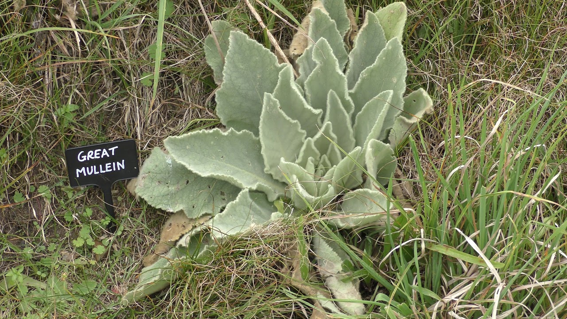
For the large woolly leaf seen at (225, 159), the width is 7 centimetres.
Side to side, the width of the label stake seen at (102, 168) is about 10 centimetres.
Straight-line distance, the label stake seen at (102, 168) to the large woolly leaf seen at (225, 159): 18 centimetres.
